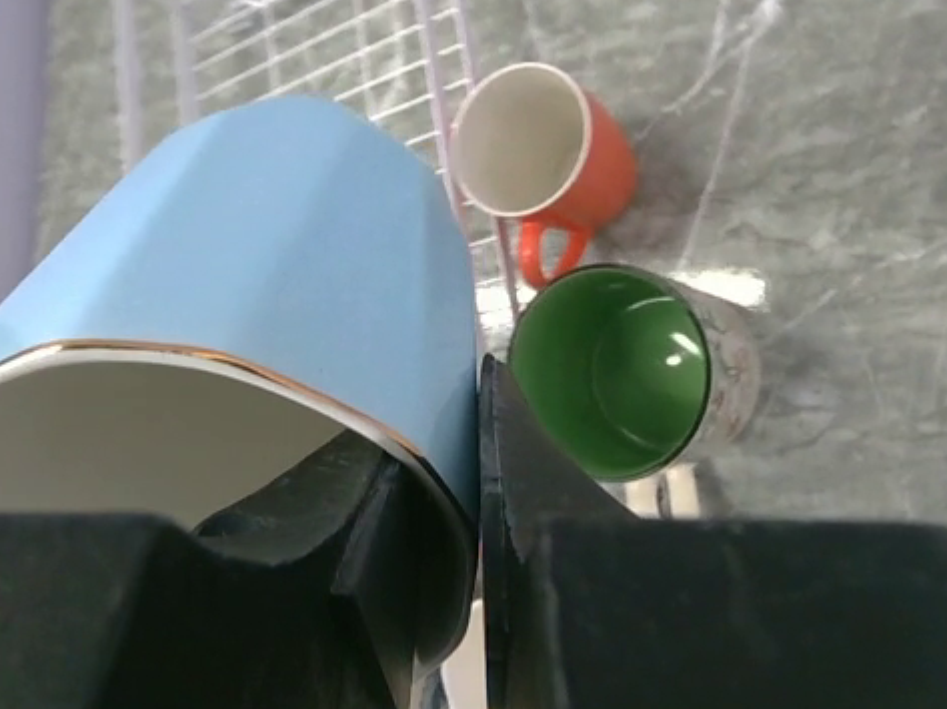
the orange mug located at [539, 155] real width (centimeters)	8.3
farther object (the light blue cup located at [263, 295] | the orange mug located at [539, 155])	orange mug
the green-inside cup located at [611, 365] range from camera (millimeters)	468
